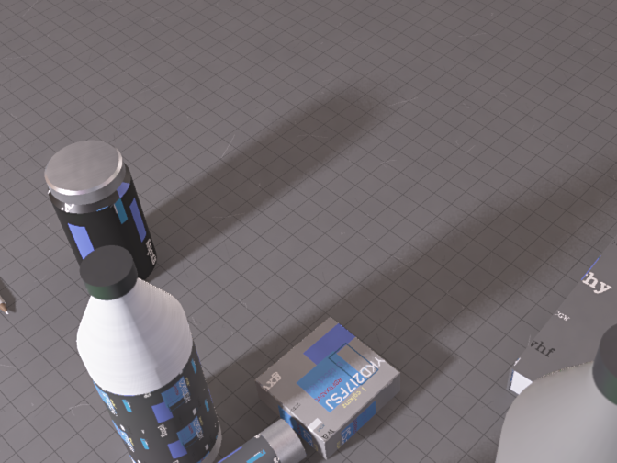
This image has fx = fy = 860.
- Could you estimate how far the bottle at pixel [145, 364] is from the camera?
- It's 51.9 cm away.
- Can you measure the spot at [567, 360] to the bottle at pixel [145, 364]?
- Just about 31.3 cm.
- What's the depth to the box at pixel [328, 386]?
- The camera is 64.2 cm from the box at pixel [328, 386].
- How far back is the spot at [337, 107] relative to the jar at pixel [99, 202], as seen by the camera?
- Approximately 21.9 cm.
